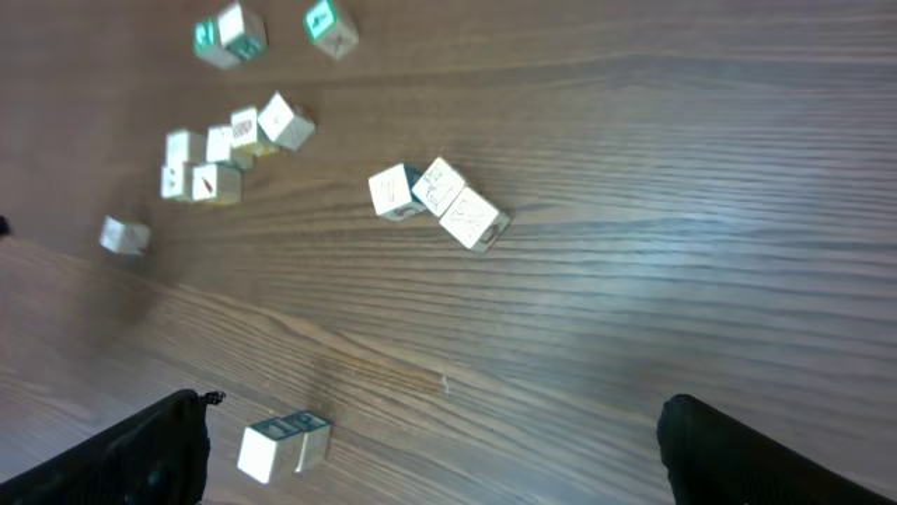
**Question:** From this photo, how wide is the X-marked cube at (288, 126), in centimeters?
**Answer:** Close to 4.0 centimeters.

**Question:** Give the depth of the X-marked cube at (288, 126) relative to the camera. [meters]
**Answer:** Around 0.377 meters.

